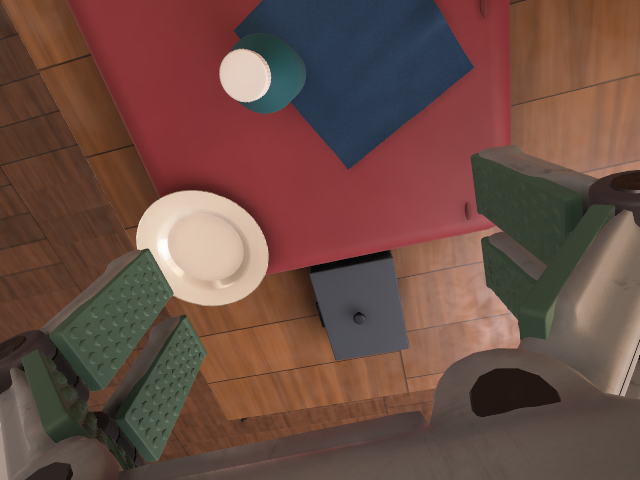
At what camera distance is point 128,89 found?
41.3 cm

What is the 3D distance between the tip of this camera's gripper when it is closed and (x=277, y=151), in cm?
33.9

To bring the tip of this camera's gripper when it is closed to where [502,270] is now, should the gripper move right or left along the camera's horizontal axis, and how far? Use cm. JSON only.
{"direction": "right", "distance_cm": 5.7}

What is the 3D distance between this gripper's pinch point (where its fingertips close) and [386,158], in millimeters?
343

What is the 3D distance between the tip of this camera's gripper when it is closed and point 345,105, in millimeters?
332

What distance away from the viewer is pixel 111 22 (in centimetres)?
38.3

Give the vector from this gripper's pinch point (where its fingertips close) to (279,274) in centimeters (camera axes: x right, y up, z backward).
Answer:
(-7.0, -5.0, -48.1)

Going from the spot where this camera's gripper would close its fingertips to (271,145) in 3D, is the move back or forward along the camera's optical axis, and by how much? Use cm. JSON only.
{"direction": "forward", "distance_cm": 30.9}

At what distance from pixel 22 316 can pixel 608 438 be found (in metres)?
2.183

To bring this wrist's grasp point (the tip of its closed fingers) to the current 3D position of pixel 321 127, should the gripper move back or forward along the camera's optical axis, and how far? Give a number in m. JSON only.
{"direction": "forward", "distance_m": 0.297}

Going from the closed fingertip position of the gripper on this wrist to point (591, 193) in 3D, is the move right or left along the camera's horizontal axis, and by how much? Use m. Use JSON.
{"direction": "right", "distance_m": 0.052}

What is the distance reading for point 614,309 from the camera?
4.8 centimetres

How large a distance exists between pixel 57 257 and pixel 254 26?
61.84 inches

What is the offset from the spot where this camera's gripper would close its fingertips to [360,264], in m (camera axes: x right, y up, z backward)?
(0.060, -0.027, -0.403)

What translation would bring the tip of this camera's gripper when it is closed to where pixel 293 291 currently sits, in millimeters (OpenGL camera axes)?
(-47, -81, -496)

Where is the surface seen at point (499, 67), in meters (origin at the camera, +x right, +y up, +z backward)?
(0.202, 0.194, -0.398)

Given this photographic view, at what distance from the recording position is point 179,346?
0.127 metres

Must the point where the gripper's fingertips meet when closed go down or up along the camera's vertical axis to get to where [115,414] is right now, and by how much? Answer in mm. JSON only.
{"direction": "down", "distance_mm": 41}

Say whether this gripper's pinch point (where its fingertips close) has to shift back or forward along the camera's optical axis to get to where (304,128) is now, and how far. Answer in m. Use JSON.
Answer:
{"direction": "forward", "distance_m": 0.299}

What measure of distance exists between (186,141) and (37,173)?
1292 millimetres
